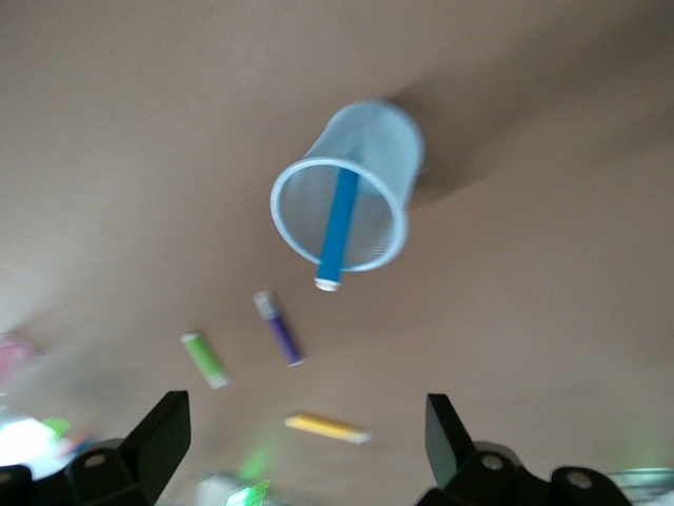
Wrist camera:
Compute the norm of the vector from the surface at x=531, y=26 to the surface at x=281, y=475. Use inches. Use a full sentence.
In the real scene, the surface at x=531, y=26 and the surface at x=281, y=475 are separated by 38.0 inches, point to point.
The surface at x=600, y=453 is less than 9 inches from camera, true?
no
Is the surface at x=167, y=436 or the surface at x=448, y=292 the nearer one? Use a full sentence.
Of the surface at x=167, y=436 and the surface at x=448, y=292, nearest the camera position is the surface at x=167, y=436.
Give the 3D distance separating the surface at x=600, y=453 and the surface at x=167, y=436. Use inches. Reply in plain English.
Straight-line distance, the surface at x=600, y=453 to the surface at x=167, y=436: 22.6 inches.
What's the depth of the surface at x=234, y=49 in this frame (inches)? Use a full sentence.
The z-distance from the camera to the surface at x=234, y=49 is 12.2 inches.
distance camera the surface at x=531, y=26
Use inches. Use a full sentence.
The surface at x=531, y=26 has a depth from the camera of 9.7 inches.
Do you think the surface at x=540, y=93 or the surface at x=281, y=475 is closer to the camera? Use a full sentence.
In the comparison between the surface at x=540, y=93 and the surface at x=281, y=475, the closer to the camera is the surface at x=540, y=93.
